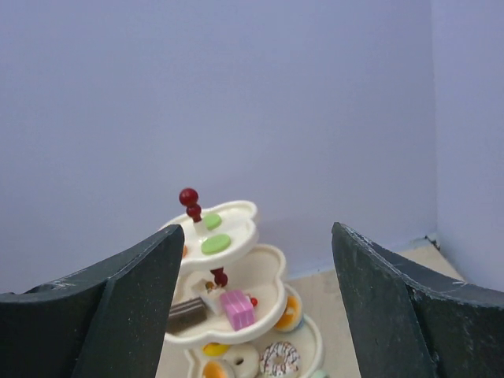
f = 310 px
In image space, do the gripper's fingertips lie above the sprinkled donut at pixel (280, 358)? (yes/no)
Yes.
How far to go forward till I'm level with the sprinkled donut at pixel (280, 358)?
I'd say 1.3 inches.
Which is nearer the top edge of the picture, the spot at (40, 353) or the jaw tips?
The jaw tips are closer to the top edge than the spot at (40, 353).
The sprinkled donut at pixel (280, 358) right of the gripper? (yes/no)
yes
